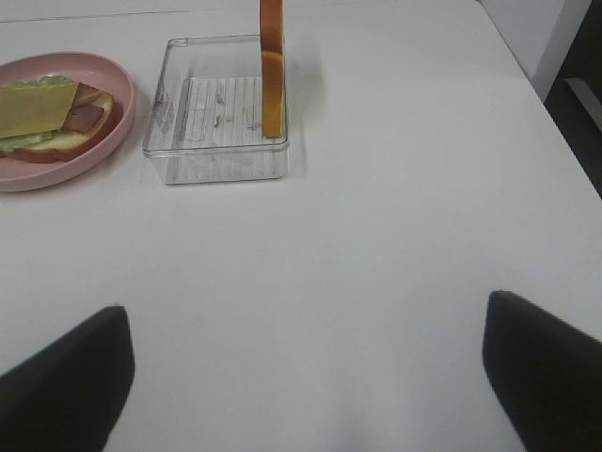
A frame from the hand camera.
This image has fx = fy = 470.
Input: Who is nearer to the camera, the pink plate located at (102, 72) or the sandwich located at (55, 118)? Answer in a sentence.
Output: The sandwich is nearer.
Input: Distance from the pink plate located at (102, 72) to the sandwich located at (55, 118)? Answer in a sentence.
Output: They're about 4.0 inches apart.
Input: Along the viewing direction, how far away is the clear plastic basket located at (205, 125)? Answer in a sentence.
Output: Its depth is about 20.1 inches.
